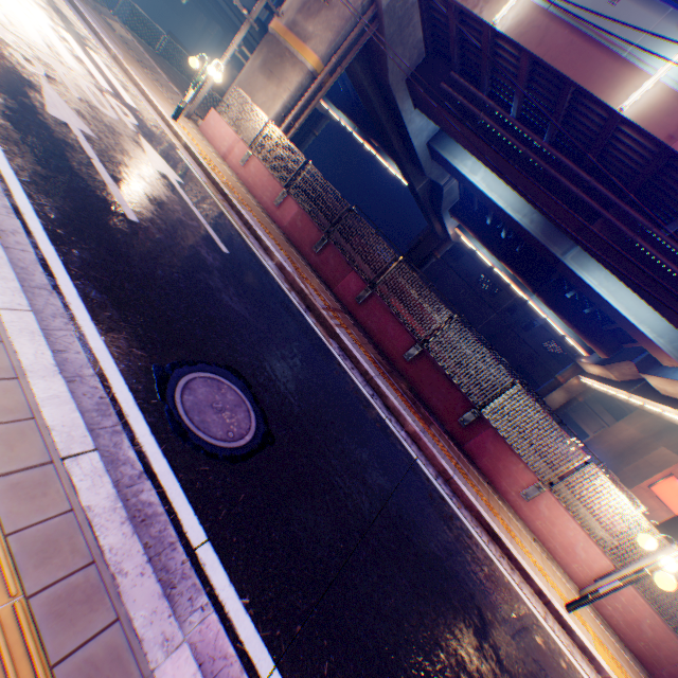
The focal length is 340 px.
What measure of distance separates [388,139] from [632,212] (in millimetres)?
13928

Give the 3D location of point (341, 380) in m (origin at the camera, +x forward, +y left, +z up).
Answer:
(7.12, -0.06, -0.88)

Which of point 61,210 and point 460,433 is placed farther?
point 460,433

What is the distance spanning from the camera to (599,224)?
1268cm

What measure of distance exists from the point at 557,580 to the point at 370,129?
3754cm

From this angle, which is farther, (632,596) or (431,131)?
(431,131)

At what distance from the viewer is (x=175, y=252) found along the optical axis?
5766 mm

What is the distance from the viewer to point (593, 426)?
144 ft

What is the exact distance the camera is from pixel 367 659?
10.2 feet

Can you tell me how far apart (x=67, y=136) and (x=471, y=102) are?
1515 centimetres

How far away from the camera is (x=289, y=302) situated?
26.7ft

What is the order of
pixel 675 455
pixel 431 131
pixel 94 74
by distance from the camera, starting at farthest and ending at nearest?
pixel 675 455 → pixel 431 131 → pixel 94 74

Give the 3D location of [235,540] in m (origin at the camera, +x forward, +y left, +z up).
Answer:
(2.98, 0.91, -1.77)

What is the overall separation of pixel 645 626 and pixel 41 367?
39.8 feet

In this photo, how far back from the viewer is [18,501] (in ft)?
6.41

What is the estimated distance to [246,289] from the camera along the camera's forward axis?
682 centimetres

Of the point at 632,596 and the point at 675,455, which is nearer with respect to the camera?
the point at 632,596

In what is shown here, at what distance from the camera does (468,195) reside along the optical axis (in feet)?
94.7

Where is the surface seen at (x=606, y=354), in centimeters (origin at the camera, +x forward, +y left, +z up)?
(2595, -2048, -118)

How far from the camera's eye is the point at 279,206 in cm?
1184

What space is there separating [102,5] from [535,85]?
68.2ft

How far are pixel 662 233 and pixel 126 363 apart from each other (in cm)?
1613

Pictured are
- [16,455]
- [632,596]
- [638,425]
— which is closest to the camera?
[16,455]
